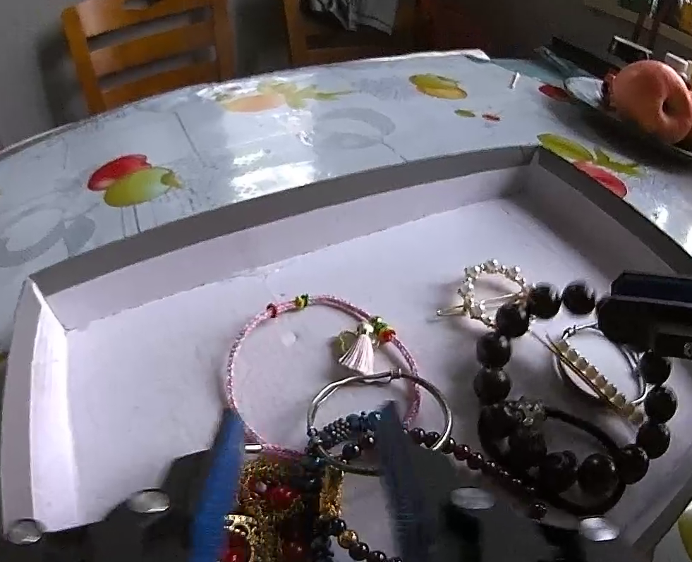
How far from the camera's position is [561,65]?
0.546 m

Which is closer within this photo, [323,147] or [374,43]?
[323,147]

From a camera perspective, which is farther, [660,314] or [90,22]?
[90,22]

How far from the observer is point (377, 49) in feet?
3.400

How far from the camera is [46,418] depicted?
4.85 inches

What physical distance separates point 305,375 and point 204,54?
1.105m

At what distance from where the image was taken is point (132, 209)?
254 mm

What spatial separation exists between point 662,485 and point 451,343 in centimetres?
11.0

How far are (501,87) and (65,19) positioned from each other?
0.939m

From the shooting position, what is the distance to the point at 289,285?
0.198 meters

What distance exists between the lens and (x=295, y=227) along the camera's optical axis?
0.202 metres

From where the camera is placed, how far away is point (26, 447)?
0.102 metres

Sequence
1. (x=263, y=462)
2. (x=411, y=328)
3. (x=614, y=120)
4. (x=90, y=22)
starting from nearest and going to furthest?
(x=263, y=462) < (x=411, y=328) < (x=614, y=120) < (x=90, y=22)

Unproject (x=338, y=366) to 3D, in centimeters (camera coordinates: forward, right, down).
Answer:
(16.5, -0.3, 3.3)

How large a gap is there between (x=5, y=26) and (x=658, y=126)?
1291 millimetres

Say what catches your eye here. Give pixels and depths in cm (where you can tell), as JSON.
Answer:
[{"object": "silver bangle", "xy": [377, 422]}, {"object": "pink cord bracelet", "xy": [304, 340]}, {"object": "white tray", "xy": [43, 381], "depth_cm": 13.2}]

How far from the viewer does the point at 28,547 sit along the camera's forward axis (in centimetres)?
5.0

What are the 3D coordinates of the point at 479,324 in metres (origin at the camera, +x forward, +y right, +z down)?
(0.182, 0.058, 0.018)
